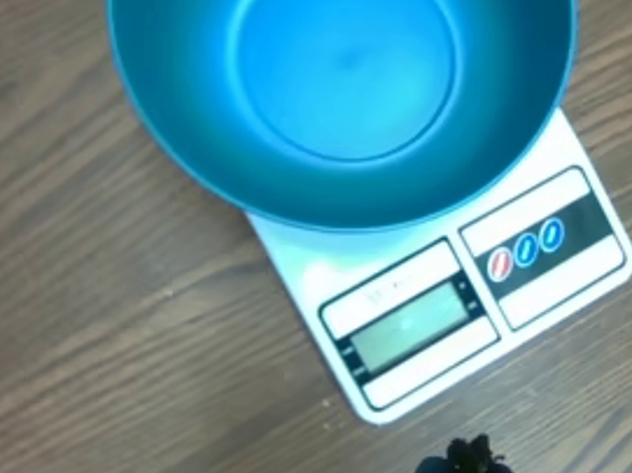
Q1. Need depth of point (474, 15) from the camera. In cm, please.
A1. 32.9 cm.

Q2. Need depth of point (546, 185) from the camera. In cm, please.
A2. 34.5 cm.

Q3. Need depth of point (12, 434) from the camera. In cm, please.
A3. 36.3 cm.

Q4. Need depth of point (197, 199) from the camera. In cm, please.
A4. 37.1 cm.

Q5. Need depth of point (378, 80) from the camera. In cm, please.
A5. 33.7 cm.

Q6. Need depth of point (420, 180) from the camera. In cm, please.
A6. 31.5 cm.

